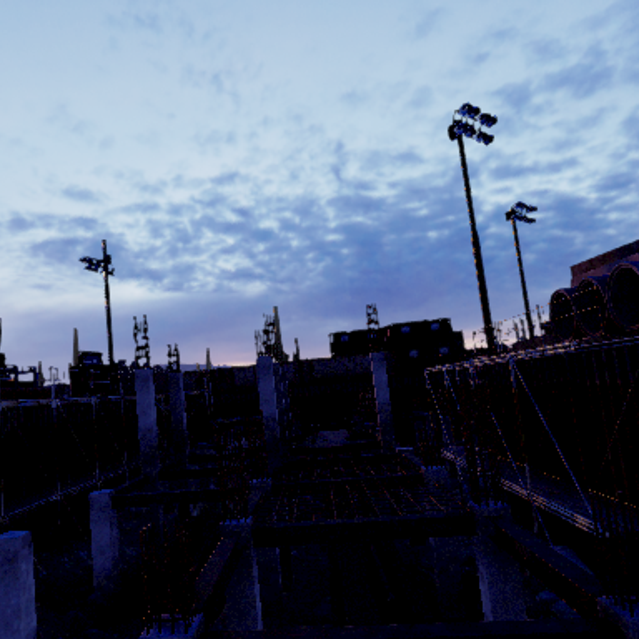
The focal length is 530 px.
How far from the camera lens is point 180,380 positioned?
1015 inches

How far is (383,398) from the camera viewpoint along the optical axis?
25752mm

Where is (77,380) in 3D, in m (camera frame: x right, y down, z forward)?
(-18.75, 4.74, 38.46)

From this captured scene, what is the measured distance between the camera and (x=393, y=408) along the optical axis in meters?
50.2

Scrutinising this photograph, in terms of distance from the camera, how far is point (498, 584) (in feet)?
34.3

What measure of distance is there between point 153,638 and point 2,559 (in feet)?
23.1

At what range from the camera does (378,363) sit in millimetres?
25952

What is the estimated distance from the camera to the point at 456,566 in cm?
1527

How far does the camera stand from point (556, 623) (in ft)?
19.7

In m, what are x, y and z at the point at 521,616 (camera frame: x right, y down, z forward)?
(3.63, 5.53, 10.40)

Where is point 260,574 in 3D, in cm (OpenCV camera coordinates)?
(-180, 742, 1512)

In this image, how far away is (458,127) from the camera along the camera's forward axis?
25538 millimetres

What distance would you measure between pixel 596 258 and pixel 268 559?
16.9 metres

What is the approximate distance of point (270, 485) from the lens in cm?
1547

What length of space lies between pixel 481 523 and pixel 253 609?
472cm
